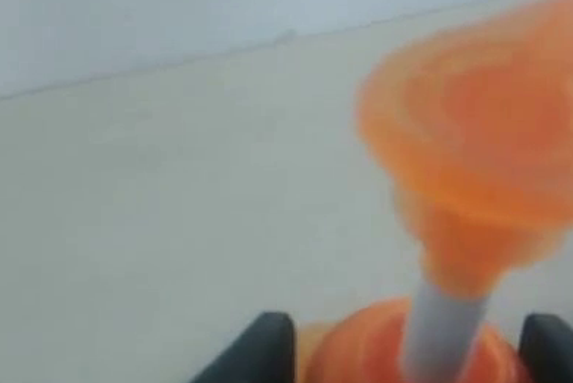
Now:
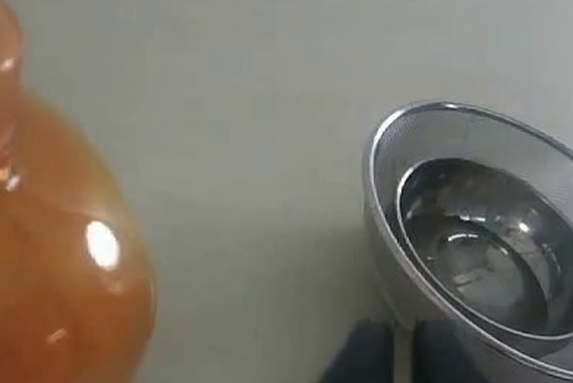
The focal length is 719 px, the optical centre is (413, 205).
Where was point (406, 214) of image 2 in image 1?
out of view
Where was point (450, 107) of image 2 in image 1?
out of view
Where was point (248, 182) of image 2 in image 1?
[517, 271]
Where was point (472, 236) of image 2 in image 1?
out of view
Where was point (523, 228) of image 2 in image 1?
out of view
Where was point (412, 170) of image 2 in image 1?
out of view
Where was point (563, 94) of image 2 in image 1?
out of view
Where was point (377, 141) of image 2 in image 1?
out of view
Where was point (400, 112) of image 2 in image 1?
out of view
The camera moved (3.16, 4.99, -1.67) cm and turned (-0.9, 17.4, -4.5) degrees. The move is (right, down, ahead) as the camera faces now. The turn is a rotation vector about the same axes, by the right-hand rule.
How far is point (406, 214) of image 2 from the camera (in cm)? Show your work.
Same point in image 1: out of view, so can't triangulate
Depth by eye ≈ 45.6 cm
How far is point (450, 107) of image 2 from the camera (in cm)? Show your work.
Same point in image 1: out of view, so can't triangulate
Depth by eye ≈ 52.0 cm
